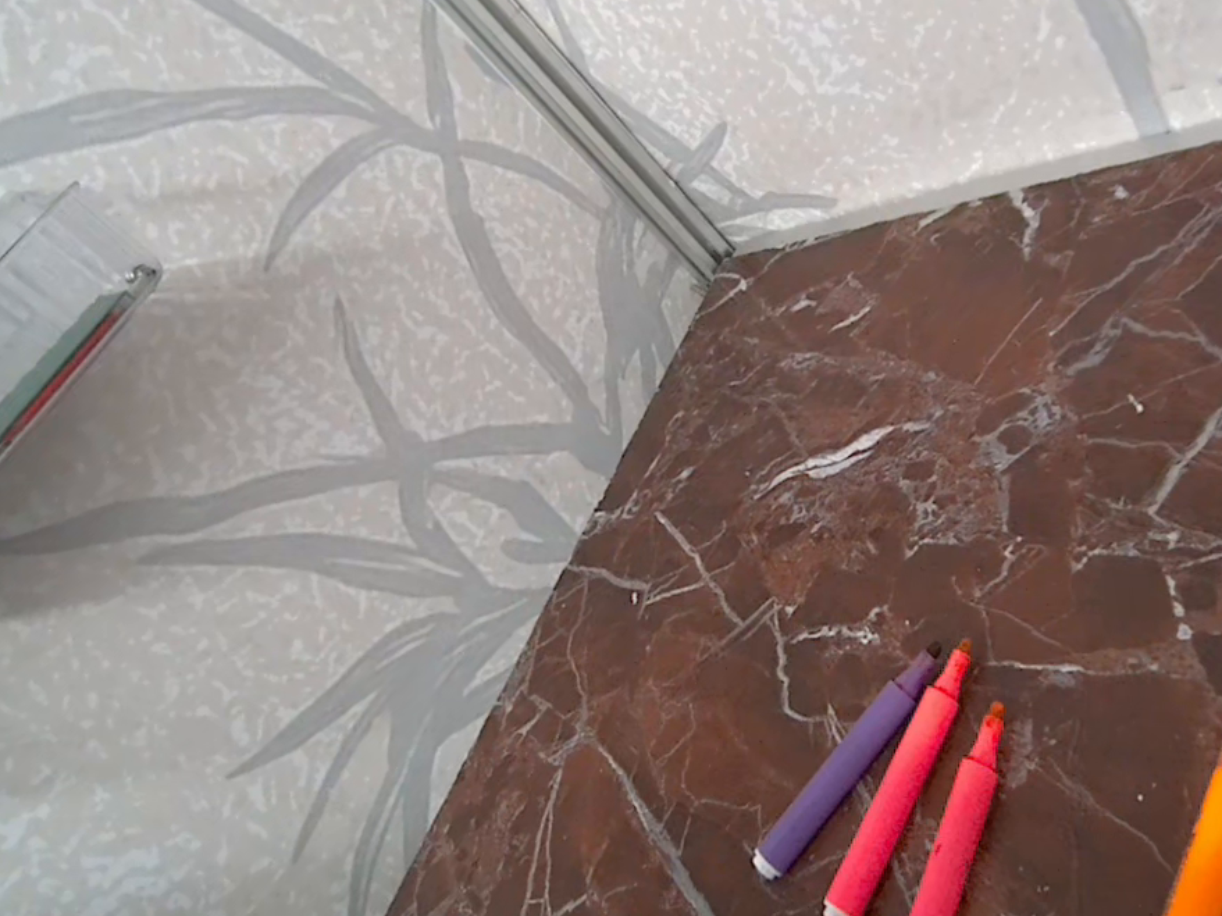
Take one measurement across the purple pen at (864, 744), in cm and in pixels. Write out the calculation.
Physical size: about 12.1 cm
Edge pixels: (761, 873), (940, 650)
Apparent size = sqrt((940 - 761)^2 + (873 - 650)^2) = 286 px
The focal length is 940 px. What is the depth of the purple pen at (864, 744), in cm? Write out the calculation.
Distance from the camera = focal length * physical size / apparent size = 940 * 12.1 / 286 = 39.8 cm
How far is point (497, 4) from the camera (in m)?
0.700
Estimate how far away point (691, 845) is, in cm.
46.6
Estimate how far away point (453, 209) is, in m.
0.707
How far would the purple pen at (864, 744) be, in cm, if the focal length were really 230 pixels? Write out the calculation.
Distance from the camera = focal length * physical size / apparent size = 230 * 12.1 / 286 = 9.7 cm
